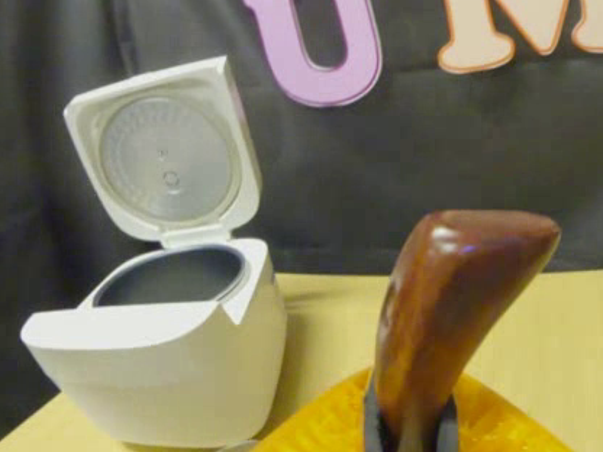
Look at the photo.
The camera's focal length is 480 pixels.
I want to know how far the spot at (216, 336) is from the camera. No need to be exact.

~37 centimeters

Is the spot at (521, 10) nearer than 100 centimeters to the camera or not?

yes

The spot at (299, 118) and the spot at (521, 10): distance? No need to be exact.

~45 centimeters

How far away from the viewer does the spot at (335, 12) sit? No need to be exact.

~72 centimeters

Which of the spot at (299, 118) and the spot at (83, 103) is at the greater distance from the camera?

the spot at (299, 118)

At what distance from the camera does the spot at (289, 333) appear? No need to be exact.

~64 centimeters

